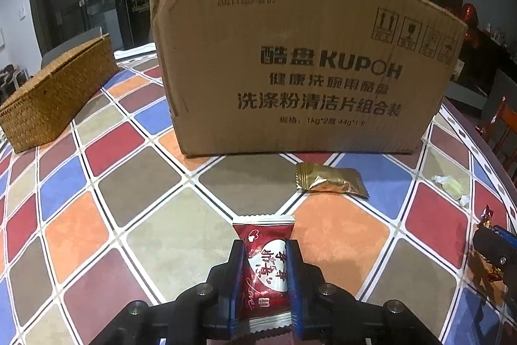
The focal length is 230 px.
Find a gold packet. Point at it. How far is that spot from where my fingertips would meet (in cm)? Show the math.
Where the fingertips would meet: at (264, 248), depth: about 13.1 cm
Gold packet: at (328, 180), depth: about 16.3 cm
Forward = object depth - fingertip depth = 16.3 - 13.1 = 3.2 cm
Right of the fingertips: about 4.8 cm
Down from the fingertips: about -4.1 cm
Distance = sqrt(forward^2 + right^2 + down^2) = sqrt(3.2^2 + 4.8^2 + (-4.1)^2) = 7.1 cm
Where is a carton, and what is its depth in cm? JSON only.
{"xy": [301, 79], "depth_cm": 13.5}
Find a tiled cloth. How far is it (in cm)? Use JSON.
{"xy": [128, 193], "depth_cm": 16.4}
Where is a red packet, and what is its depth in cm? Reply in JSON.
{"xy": [266, 271], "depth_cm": 10.0}
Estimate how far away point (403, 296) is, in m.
0.12
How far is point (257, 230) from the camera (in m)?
0.12
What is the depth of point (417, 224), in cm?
15.1
